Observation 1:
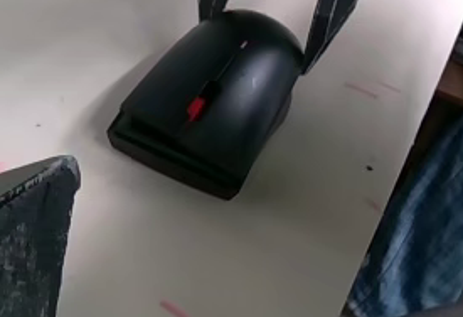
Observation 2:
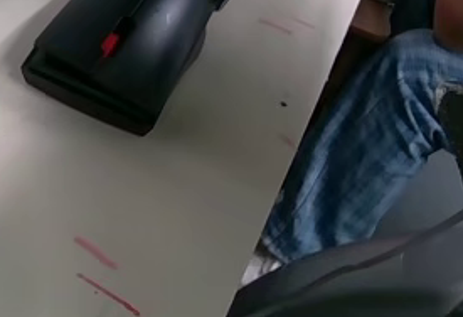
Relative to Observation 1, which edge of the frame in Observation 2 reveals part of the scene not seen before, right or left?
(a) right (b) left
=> (a)
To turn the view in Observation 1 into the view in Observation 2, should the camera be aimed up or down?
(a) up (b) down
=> (b)
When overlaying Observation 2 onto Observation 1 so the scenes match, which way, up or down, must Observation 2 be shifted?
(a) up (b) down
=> (b)
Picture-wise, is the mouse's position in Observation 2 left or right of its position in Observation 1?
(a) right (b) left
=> (b)
